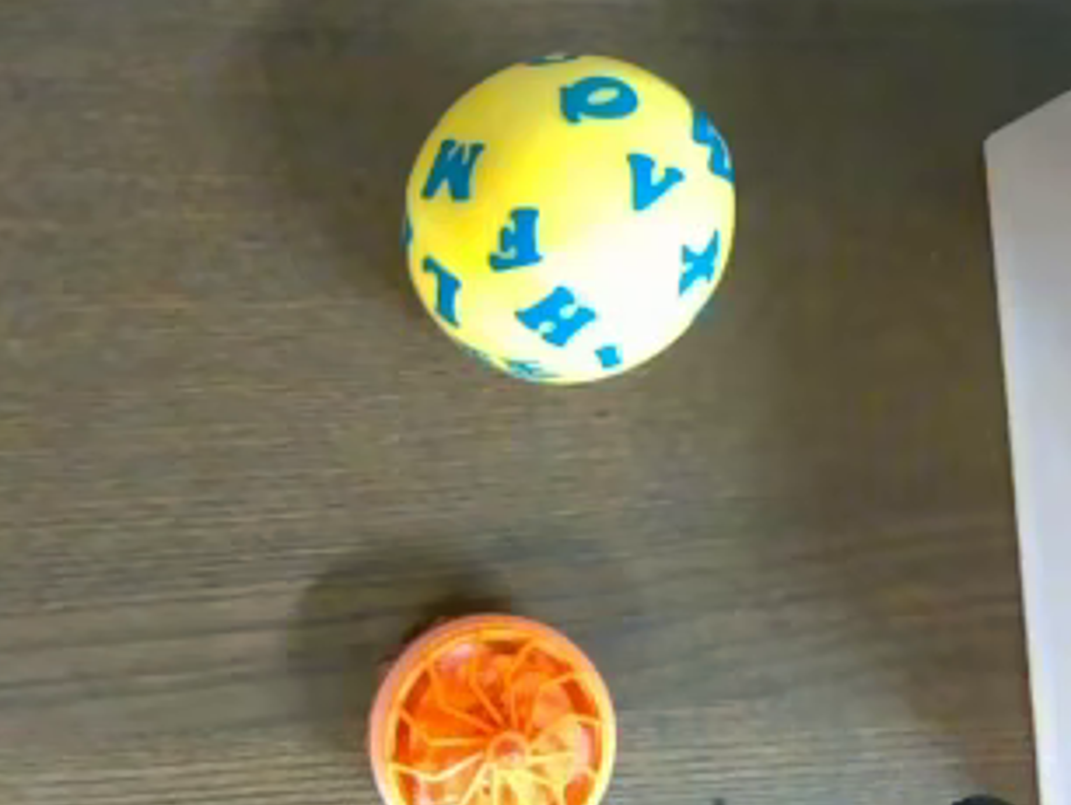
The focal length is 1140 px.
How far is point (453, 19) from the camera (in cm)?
27.1
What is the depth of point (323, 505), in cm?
25.9
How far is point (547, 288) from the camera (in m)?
0.21
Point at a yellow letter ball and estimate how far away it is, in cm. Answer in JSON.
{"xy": [575, 166], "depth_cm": 20.5}
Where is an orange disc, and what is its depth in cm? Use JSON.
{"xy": [488, 722], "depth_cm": 23.3}
